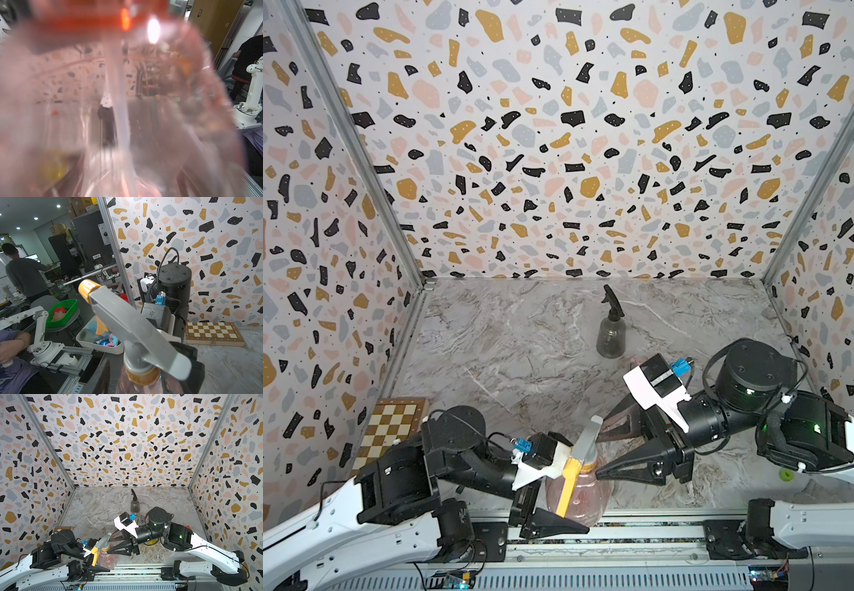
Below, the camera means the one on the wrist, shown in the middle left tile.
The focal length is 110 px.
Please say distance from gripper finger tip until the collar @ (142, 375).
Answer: 1.4 cm
